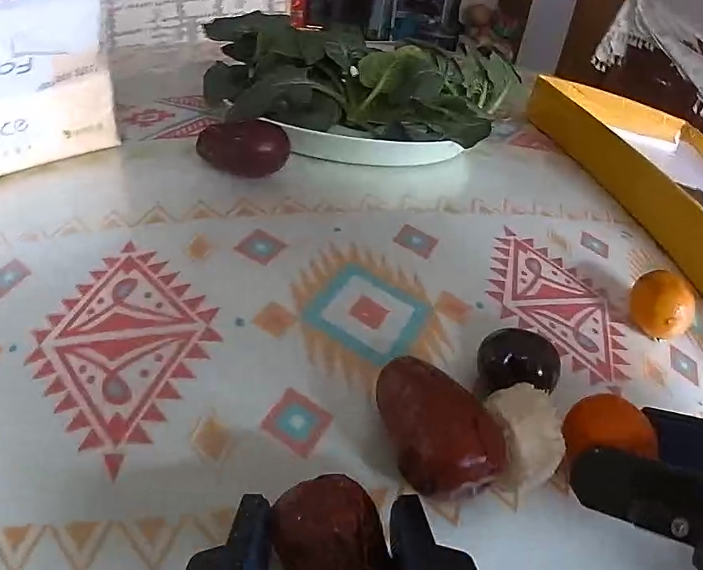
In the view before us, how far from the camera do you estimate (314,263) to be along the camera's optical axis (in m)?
0.21

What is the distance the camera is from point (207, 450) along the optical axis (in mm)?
136

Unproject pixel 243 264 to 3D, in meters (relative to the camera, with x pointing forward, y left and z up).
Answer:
(0.202, 0.044, 0.009)

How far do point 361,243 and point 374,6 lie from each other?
153.72 inches

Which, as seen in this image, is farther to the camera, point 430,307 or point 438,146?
point 438,146

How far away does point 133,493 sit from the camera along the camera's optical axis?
0.12 meters

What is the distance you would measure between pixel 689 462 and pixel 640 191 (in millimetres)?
225

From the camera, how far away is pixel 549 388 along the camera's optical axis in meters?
0.16

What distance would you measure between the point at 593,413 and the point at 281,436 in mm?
96

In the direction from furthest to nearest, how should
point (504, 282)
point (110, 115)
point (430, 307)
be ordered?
point (110, 115) → point (504, 282) → point (430, 307)

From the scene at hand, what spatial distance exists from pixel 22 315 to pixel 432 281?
6.71 inches

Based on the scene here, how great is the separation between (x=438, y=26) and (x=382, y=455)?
3831 millimetres

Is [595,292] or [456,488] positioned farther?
[595,292]

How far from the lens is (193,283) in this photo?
190 millimetres

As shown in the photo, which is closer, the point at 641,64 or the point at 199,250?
the point at 199,250

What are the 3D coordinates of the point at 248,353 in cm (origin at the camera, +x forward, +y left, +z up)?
(16.6, 3.5, -2.3)

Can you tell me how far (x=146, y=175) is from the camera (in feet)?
0.82

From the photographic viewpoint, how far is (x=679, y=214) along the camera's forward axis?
0.861 ft

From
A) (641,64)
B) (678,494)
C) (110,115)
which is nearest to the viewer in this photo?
(678,494)

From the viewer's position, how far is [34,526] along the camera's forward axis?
0.11 metres

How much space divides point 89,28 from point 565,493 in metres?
0.34

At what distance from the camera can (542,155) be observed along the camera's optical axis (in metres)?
0.35

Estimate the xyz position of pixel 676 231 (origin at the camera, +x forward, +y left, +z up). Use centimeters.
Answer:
(26.7, -20.6, 4.4)
